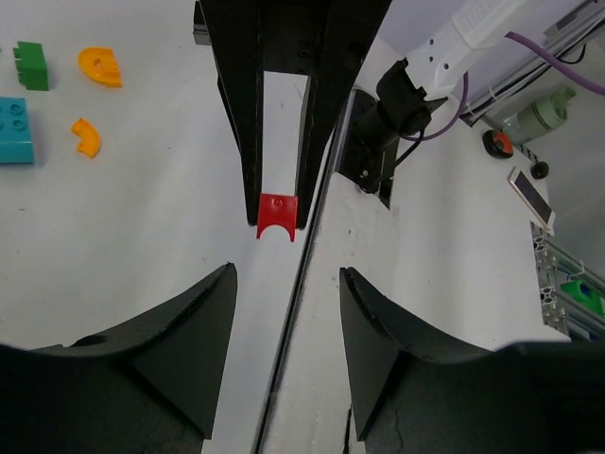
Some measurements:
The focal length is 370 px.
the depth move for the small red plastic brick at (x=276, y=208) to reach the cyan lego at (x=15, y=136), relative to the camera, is farther
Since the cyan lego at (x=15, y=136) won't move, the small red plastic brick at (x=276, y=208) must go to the left in the image to meet it.
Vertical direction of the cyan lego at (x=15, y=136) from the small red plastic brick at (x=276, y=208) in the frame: up
